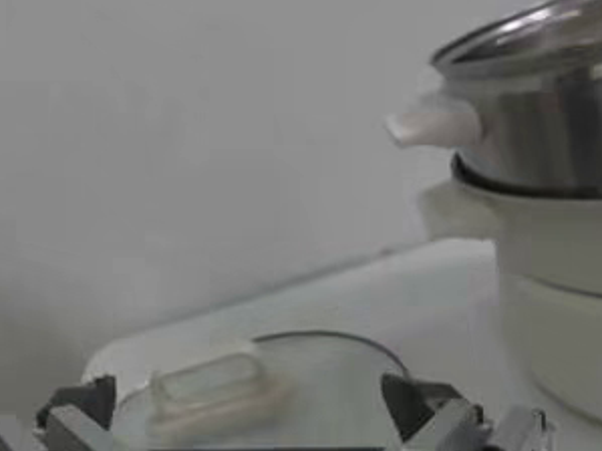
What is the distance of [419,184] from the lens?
73.5 cm

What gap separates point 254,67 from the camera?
693 mm

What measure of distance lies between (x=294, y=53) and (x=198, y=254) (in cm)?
24.4

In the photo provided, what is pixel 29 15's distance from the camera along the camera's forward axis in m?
0.67

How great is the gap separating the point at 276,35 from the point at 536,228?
40.5cm

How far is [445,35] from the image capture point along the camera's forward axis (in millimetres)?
693

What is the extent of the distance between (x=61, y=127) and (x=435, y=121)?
468mm

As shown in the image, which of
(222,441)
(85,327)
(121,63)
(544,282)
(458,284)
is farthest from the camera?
(85,327)

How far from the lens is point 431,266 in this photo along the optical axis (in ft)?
2.25

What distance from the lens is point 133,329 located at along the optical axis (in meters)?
0.77

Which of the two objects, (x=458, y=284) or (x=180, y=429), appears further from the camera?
(x=458, y=284)

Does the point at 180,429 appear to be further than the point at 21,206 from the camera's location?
No

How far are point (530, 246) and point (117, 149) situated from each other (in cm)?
47.5

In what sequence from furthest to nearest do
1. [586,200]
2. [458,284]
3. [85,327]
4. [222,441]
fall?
[85,327] > [458,284] > [222,441] > [586,200]

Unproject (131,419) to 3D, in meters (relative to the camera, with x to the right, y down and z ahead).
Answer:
(-0.145, 0.166, 0.549)

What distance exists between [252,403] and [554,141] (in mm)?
281

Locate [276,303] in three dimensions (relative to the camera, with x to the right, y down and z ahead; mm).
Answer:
(-28, 83, 712)

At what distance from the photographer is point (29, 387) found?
784mm

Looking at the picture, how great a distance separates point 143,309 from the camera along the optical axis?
0.76 metres

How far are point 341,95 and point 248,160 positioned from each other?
11.9 cm

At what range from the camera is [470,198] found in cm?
40.8

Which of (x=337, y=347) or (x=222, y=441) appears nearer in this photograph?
(x=222, y=441)

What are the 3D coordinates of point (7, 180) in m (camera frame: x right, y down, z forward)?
(-0.335, -0.052, 0.716)
